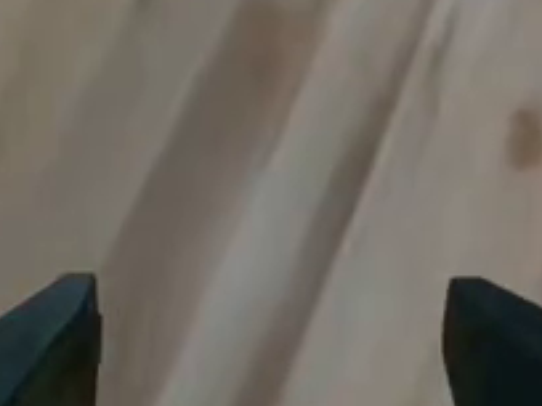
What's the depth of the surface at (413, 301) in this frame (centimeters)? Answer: Approx. 37.9 centimetres
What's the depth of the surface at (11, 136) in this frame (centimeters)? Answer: Approx. 36.0 centimetres
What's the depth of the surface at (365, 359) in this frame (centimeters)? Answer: Approx. 36.5 centimetres
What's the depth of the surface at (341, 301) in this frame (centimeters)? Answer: Approx. 37.1 centimetres
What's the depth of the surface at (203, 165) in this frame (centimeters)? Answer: Approx. 37.7 centimetres
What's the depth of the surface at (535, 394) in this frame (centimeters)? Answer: Approx. 8.7 centimetres
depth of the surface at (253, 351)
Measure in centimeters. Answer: Approx. 35.4 centimetres
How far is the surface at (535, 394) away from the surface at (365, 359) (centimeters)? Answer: Approx. 28.1 centimetres
